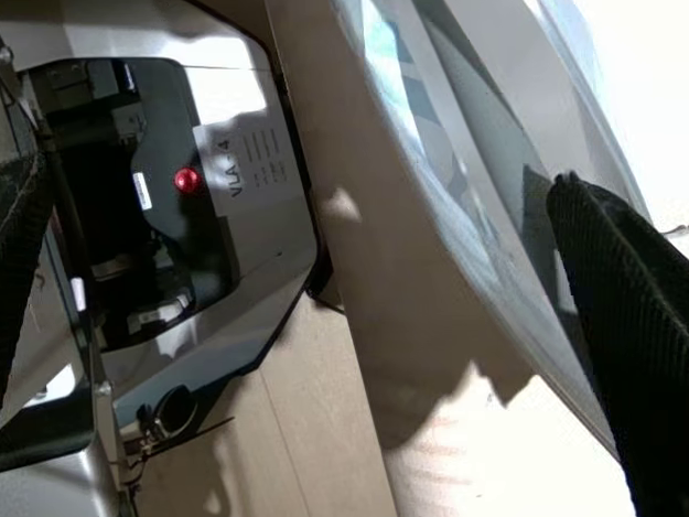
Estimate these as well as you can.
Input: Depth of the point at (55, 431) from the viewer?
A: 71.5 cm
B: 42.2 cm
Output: B: 42.2 cm
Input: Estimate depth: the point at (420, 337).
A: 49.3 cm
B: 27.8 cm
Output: B: 27.8 cm
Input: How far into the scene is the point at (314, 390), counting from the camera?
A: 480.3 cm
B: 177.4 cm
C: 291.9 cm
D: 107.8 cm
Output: D: 107.8 cm
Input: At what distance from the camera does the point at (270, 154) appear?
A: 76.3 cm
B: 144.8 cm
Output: A: 76.3 cm
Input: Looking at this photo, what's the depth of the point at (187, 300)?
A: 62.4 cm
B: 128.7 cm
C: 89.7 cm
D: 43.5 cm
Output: C: 89.7 cm
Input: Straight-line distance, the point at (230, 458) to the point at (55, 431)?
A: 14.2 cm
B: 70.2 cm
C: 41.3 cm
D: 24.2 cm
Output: B: 70.2 cm
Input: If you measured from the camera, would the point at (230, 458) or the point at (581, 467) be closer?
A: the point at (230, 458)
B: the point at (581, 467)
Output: B: the point at (581, 467)
